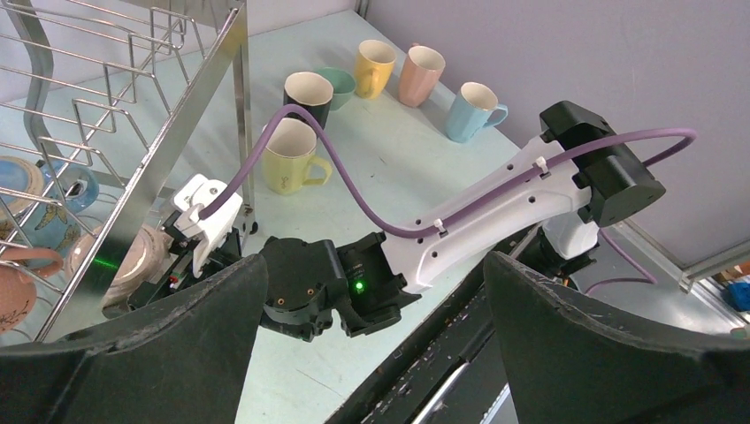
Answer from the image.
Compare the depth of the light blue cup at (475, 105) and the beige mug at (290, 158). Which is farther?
The light blue cup.
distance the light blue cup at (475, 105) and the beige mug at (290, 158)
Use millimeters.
392 mm.
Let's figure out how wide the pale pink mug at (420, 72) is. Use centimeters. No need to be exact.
8 cm.
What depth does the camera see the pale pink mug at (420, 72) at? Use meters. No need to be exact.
0.77 m.
